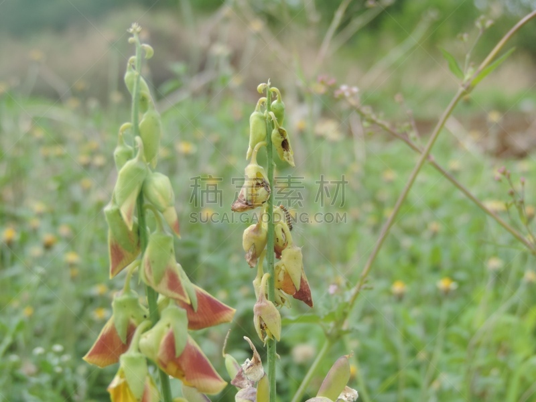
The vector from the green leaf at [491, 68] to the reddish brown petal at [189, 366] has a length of one hundred sixty-six millimetres.
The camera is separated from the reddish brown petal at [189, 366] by one hundred seventy-three millimetres.
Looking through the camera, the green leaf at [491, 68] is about two hundred eighty-four millimetres away.
